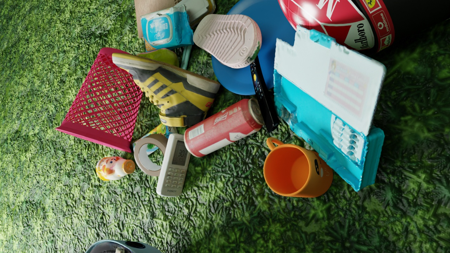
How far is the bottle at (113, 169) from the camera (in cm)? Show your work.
Edge pixels: (95, 169), (135, 166)
Physical size parallel to the image plane ≈ 10.2 cm
Apparent size = √((135 - 95)² + (169 - 166)²) = 40 px
Focal length ≈ 320 px
Depth = focal length · physical size / apparent size = 320 · 10.2 / 40 = 81.6 cm
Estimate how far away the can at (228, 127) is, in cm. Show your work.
Edge pixels: (185, 145), (260, 110)
Physical size parallel to the image plane ≈ 16.4 cm
Apparent size = √((260 - 185)² + (145 - 110)²) = 83 px
Depth = focal length · physical size / apparent size = 320 · 16.4 / 83 = 63.2 cm
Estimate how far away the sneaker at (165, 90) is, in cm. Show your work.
Edge pixels: (111, 56), (216, 95)
Physical size parallel to the image plane ≈ 24.2 cm
Apparent size = √((216 - 111)² + (95 - 56)²) = 112 px
Depth = focal length · physical size / apparent size = 320 · 24.2 / 112 = 69.1 cm
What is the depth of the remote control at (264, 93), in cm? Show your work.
Edge pixels: (253, 61), (274, 129)
Physical size parallel to the image plane ≈ 13.1 cm
Apparent size = √((274 - 253)² + (129 - 61)²) = 71 px
Depth = focal length · physical size / apparent size = 320 · 13.1 / 71 = 59.0 cm
